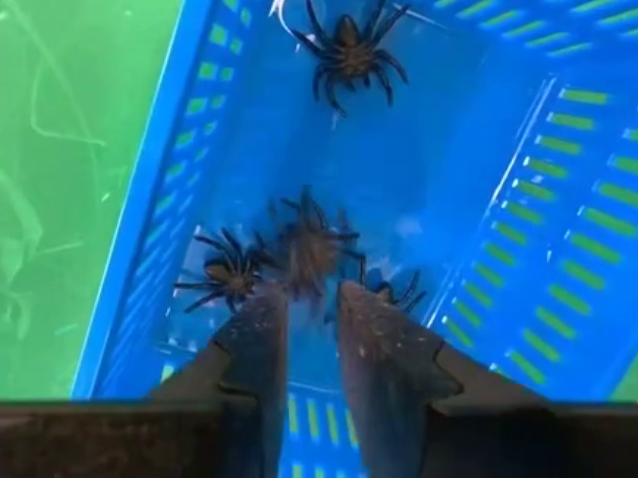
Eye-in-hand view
the black plastic spider at (x=307, y=244) distance from lens ... 14.6 centimetres
